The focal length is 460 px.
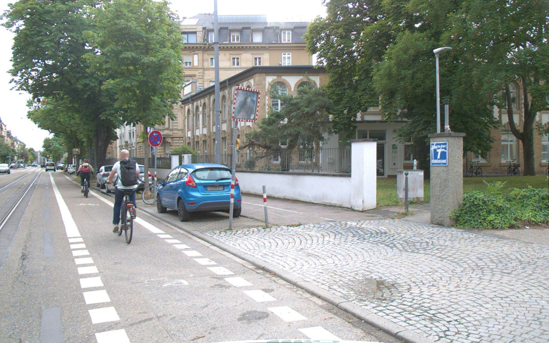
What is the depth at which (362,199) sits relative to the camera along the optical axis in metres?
12.8

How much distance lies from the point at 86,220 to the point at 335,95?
17.6 m

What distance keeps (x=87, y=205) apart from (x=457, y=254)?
13.8m

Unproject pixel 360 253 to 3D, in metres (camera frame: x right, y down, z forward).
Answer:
(1.38, 1.37, 7.89)

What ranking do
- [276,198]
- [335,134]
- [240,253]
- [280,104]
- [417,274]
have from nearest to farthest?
[417,274] < [240,253] < [276,198] < [335,134] < [280,104]

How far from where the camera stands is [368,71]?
25.2 m

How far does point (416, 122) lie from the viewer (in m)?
21.9

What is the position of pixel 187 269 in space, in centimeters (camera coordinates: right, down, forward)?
(-134, 140, 674)

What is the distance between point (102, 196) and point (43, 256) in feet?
51.0

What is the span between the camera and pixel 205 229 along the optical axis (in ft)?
35.2

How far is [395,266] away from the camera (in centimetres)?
691

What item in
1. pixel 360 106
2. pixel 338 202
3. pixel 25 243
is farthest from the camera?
pixel 360 106

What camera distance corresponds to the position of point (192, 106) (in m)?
48.7

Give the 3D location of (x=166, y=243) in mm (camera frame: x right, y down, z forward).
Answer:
(-2141, 1368, 8795)

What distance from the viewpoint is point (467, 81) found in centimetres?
1777

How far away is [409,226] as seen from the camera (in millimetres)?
9915

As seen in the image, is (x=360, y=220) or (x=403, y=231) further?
(x=360, y=220)

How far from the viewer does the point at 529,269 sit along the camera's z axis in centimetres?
644

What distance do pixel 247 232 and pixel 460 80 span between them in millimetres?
12122

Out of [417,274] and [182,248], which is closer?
[417,274]

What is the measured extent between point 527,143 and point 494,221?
21342 millimetres

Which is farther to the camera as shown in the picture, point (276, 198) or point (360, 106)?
point (360, 106)

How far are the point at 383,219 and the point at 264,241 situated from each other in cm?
339
